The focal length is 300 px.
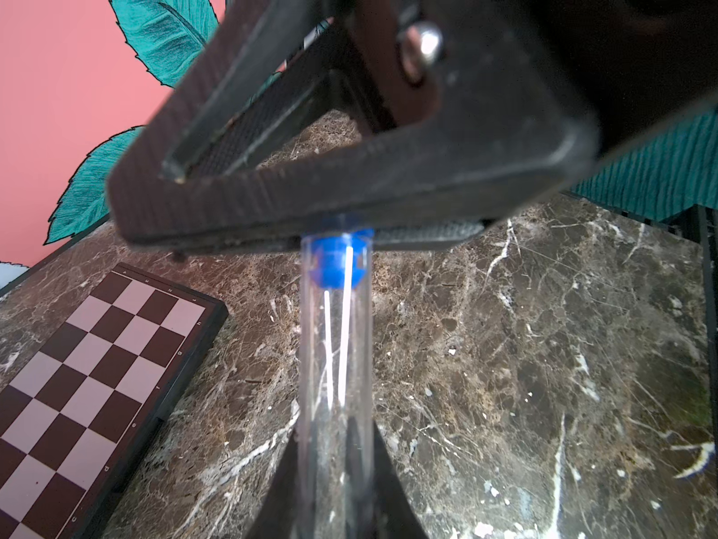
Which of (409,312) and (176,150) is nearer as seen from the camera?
(176,150)

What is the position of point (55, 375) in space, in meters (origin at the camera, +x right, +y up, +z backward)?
(-0.285, -0.093, -0.257)

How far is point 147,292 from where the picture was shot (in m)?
0.31

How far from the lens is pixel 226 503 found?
0.25 metres

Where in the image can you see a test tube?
[334, 355]

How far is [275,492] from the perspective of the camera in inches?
2.32

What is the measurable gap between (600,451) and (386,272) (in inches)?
10.03

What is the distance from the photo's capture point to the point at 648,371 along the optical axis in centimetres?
35.2

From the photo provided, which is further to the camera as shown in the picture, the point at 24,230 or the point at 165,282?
the point at 24,230

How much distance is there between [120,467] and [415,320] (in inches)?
11.98

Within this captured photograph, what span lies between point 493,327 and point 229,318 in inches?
11.92

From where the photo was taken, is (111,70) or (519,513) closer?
(519,513)

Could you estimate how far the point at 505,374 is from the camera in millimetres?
335

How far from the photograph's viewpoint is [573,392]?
0.33 meters

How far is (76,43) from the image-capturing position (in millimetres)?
325

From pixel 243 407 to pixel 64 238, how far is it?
1.207ft

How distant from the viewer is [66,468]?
223 millimetres

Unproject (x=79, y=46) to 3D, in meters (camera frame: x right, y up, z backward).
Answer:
(-0.342, 0.257, -0.328)
